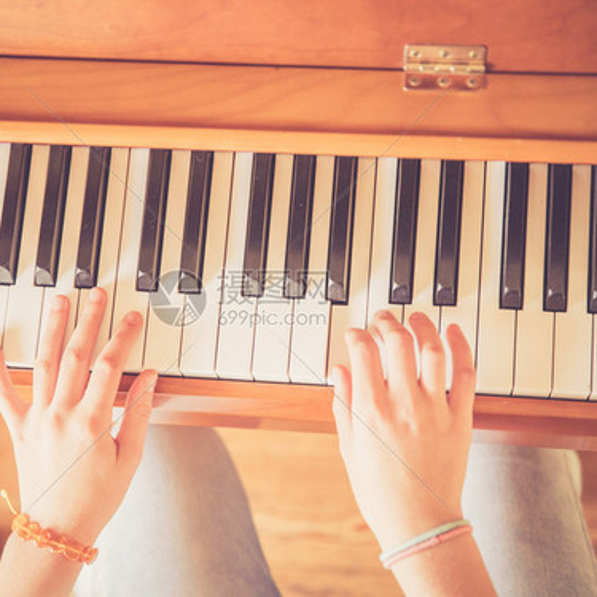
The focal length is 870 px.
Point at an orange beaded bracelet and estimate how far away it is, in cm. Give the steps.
Position in the image: (50, 537)
Edge pixels: (0, 494), (94, 561)
Span in the image = sqrt((94 - 0)^2 + (561 - 494)^2) = 115 px
Real span ≈ 7.1 cm
Depth = focal length * real span / span in the image = 870 * 7.1 / 115 = 53.7 cm
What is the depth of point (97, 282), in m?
0.578
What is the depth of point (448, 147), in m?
0.544
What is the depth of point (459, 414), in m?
0.534
